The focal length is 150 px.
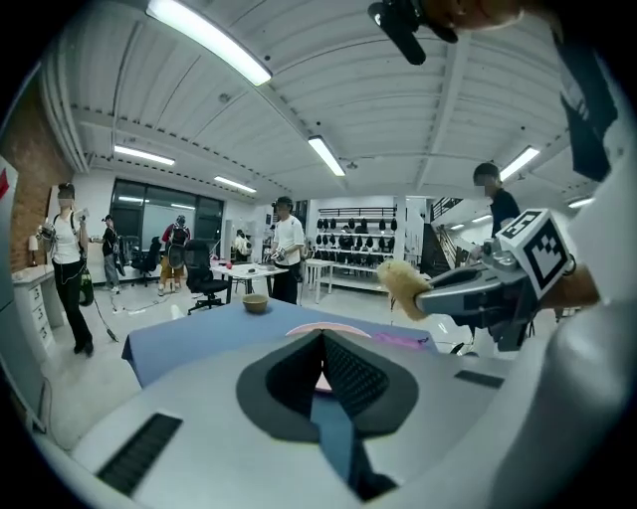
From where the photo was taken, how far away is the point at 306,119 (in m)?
1.68

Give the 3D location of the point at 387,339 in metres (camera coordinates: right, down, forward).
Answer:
(0.199, 0.243, 0.373)

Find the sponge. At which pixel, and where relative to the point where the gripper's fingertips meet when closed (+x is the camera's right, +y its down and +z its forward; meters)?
(401, 286), offset (0.099, -0.012, 0.066)

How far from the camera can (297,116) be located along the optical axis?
63.31 inches

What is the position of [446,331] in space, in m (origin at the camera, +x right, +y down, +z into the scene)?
(1.886, 1.133, 1.664)

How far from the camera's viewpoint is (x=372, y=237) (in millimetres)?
3255

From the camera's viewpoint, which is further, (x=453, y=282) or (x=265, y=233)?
(x=265, y=233)

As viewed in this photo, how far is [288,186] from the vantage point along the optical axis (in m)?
4.21

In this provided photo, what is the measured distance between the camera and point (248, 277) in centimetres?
131.1

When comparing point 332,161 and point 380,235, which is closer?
point 332,161

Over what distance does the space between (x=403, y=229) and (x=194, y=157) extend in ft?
15.46

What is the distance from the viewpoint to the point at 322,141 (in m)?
1.74

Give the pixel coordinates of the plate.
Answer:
(317, 326)

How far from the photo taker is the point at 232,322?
455 millimetres

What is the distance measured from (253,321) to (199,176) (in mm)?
4609

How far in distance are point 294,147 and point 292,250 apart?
6.430 ft

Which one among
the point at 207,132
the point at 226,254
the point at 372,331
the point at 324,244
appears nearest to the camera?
the point at 372,331

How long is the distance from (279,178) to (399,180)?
307.1 centimetres

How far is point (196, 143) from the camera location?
6.201ft
